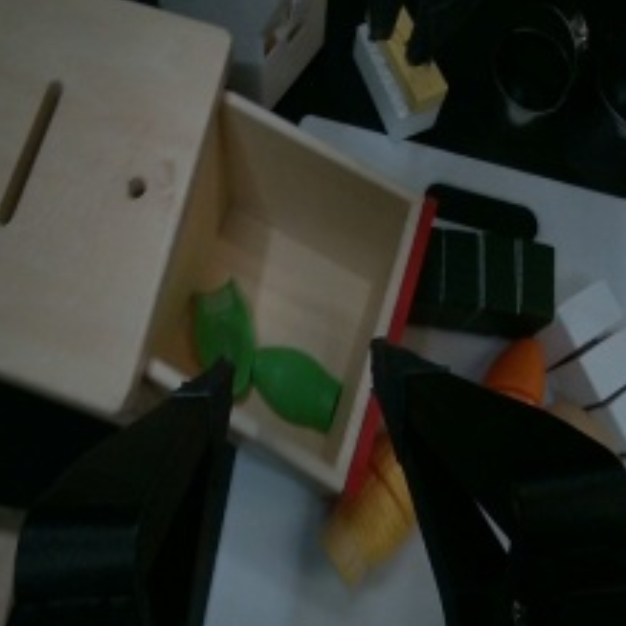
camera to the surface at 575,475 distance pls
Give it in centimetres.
7.5 cm
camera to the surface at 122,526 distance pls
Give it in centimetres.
6.9 cm
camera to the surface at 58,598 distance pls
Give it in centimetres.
6.8 cm
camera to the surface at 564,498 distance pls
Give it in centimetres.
7.4 cm
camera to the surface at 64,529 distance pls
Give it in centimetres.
6.9 cm
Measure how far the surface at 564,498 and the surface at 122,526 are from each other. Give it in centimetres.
7.0 cm
